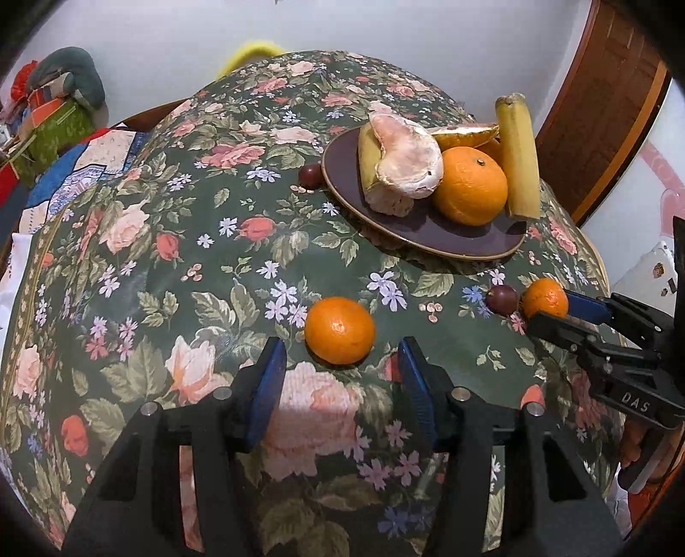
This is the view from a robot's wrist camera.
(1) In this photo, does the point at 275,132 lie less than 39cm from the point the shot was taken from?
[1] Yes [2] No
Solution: [1] Yes
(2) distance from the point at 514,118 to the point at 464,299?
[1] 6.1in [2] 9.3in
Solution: [1] 6.1in
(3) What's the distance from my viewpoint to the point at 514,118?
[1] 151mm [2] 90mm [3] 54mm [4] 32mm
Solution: [1] 151mm
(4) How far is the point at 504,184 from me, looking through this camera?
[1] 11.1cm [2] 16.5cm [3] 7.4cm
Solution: [2] 16.5cm
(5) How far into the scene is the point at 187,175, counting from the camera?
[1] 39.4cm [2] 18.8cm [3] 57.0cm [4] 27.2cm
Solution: [2] 18.8cm
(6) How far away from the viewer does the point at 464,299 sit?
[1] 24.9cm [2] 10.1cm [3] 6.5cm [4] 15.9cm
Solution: [4] 15.9cm
